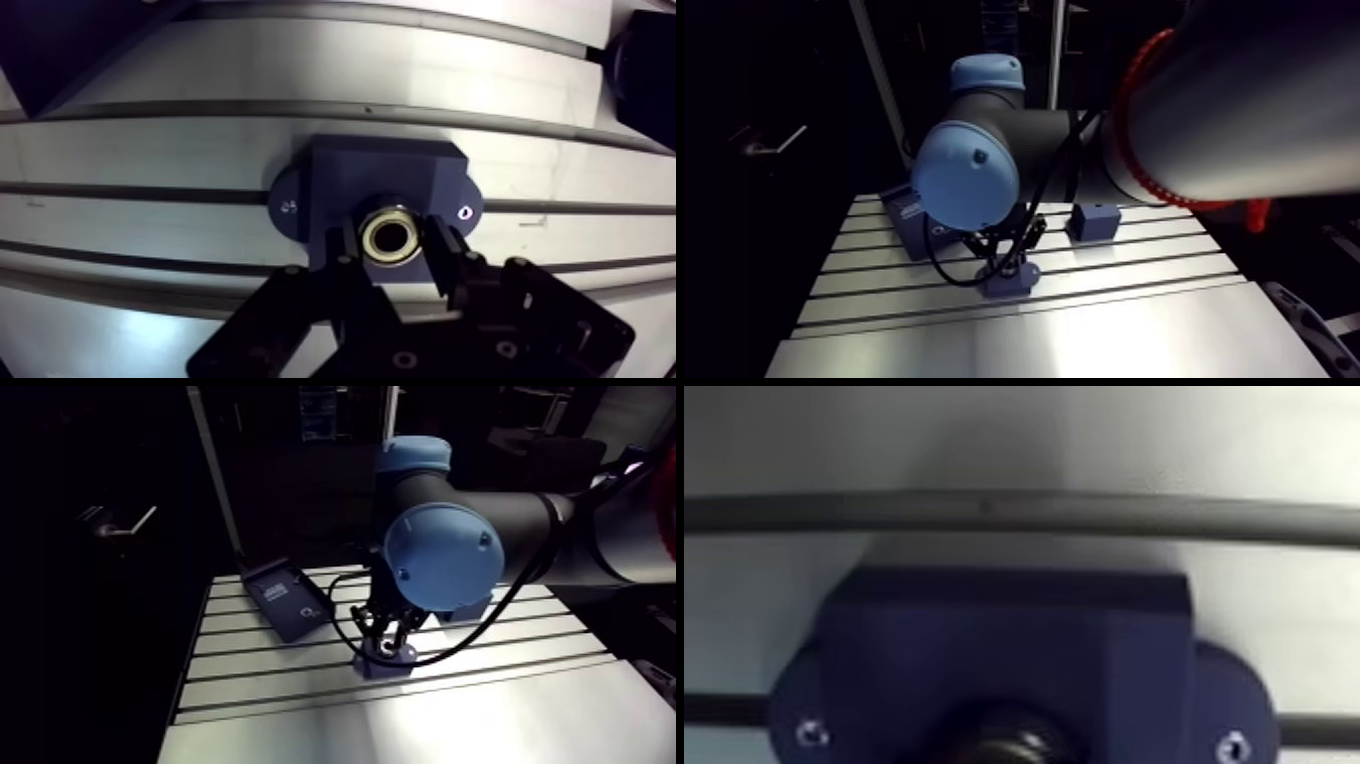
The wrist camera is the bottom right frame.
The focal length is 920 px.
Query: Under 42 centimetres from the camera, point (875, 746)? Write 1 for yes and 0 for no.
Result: 1
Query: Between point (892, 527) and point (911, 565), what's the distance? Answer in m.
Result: 0.010 metres
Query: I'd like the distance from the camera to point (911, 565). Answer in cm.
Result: 20.2 centimetres
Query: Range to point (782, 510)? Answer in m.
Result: 0.210 metres
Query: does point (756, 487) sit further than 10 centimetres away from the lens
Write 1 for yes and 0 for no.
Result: 1
